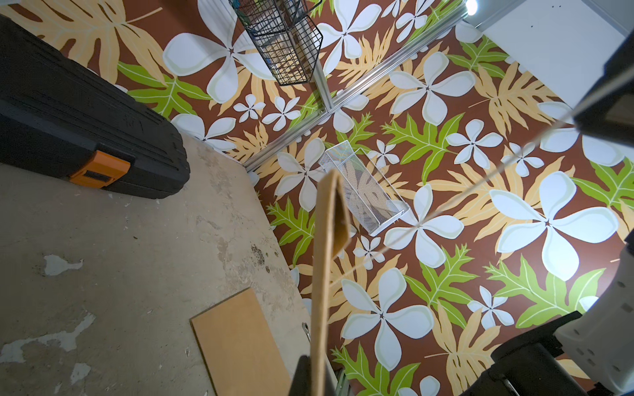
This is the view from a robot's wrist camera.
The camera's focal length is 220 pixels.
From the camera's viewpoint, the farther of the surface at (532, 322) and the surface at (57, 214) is the surface at (532, 322).
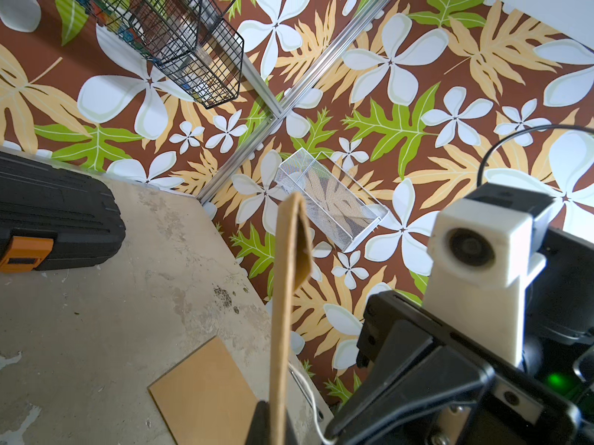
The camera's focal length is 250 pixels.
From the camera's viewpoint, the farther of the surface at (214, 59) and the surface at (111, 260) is the surface at (214, 59).
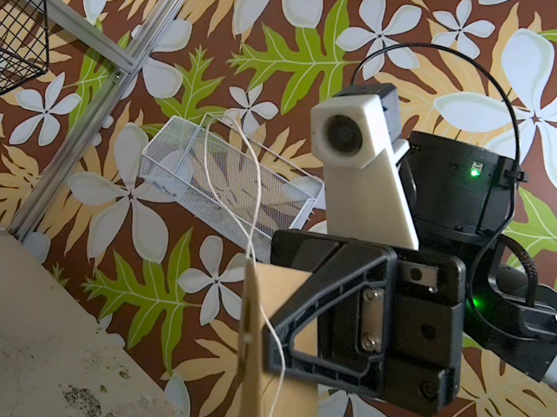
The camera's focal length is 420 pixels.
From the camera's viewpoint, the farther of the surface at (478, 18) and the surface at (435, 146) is the surface at (478, 18).
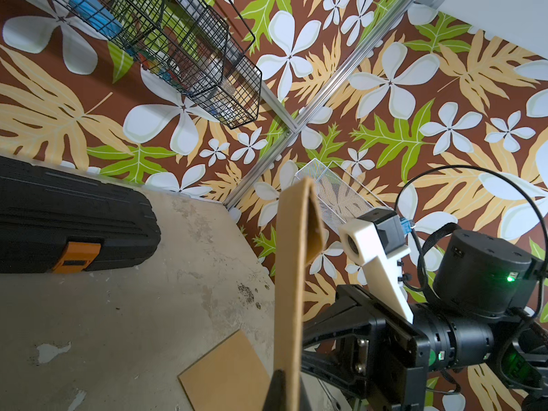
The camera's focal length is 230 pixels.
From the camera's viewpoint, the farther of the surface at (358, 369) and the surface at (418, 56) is the surface at (418, 56).
